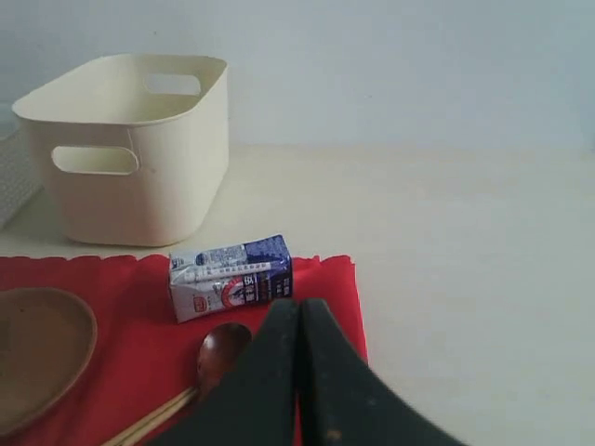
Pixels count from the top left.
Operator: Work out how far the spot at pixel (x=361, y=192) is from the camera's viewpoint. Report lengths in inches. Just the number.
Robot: 23.0
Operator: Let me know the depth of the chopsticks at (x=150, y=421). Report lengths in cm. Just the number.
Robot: 31.4
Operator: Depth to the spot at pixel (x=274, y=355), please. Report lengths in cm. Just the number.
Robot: 8.7
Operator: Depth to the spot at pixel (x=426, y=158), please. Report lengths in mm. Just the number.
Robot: 666
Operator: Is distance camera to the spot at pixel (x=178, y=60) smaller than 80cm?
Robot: Yep.
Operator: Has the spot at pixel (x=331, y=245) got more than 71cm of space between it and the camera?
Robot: Nope.
